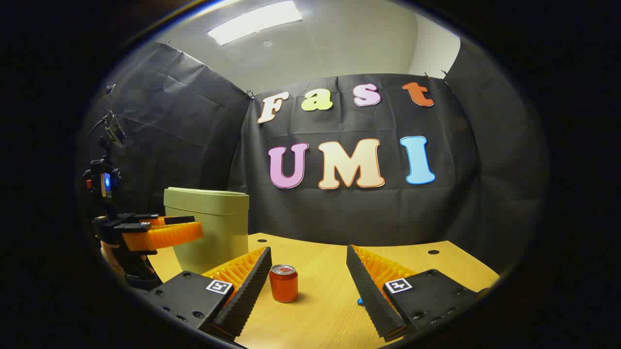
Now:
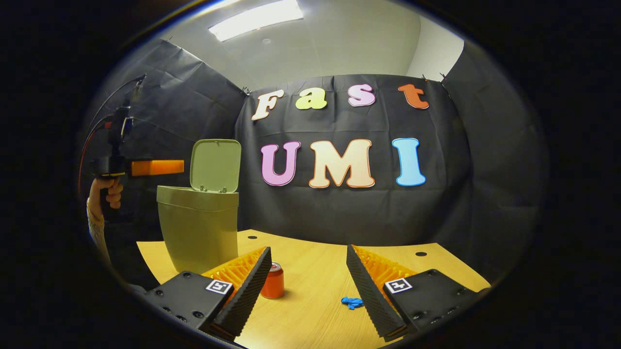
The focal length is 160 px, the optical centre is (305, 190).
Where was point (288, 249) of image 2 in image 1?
[299, 252]
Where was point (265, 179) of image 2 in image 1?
[273, 181]
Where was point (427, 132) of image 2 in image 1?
[434, 129]
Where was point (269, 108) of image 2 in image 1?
[274, 111]
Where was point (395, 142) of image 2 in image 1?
[403, 141]
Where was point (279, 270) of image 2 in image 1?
[293, 274]
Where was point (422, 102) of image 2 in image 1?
[427, 99]
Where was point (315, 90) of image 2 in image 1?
[320, 91]
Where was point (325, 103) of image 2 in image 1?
[331, 103]
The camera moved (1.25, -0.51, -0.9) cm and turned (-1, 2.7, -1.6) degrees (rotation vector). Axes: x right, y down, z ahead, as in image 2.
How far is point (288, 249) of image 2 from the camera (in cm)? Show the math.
Same point in image 1: (299, 252)
Lens distortion: too large to triangulate
Depth by eye ≈ 70.0 cm
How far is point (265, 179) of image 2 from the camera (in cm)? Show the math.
Same point in image 1: (273, 181)
Lens distortion: small
Without the rotation = (273, 181) rotated by (1, -2.7, 1.6) degrees = (265, 177)
Shift in y = 177 − 179 = -2 px, too small to triangulate
Depth by eye ≈ 102.4 cm
